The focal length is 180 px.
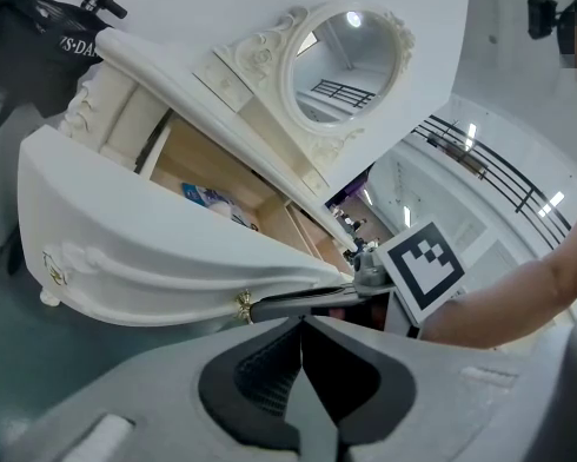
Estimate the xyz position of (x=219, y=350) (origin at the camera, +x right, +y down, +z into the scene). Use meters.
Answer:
(-0.031, 0.052, 0.067)

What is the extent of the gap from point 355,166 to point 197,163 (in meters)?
0.891

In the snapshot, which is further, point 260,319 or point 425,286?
point 260,319

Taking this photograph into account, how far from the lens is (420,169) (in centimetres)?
236.1

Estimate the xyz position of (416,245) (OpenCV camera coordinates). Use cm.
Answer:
(9.7, 1.2, 11.6)

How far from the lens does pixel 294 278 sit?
9.04 inches

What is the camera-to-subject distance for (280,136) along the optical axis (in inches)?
23.78

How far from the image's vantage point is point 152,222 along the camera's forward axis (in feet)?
0.288

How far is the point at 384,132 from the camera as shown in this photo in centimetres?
84.8

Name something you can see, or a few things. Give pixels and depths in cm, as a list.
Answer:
- panel (167,274): 9.6 cm

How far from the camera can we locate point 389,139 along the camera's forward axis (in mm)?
909

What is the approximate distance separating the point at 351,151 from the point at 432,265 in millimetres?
910

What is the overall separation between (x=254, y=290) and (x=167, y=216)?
0.123 metres

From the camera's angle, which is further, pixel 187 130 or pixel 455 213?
pixel 455 213

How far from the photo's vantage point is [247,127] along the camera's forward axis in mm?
538

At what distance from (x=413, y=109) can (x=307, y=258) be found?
117.0 cm

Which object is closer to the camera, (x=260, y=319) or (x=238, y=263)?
(x=238, y=263)

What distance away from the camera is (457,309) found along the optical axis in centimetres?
11.7
